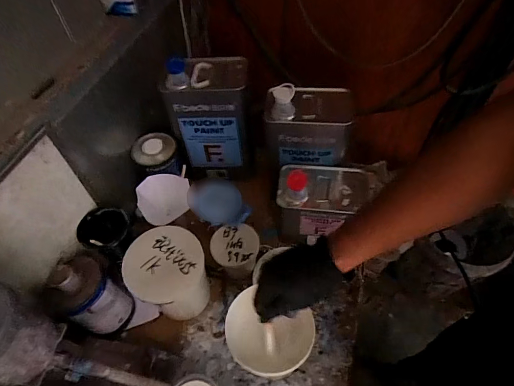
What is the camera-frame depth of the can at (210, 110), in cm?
81.8
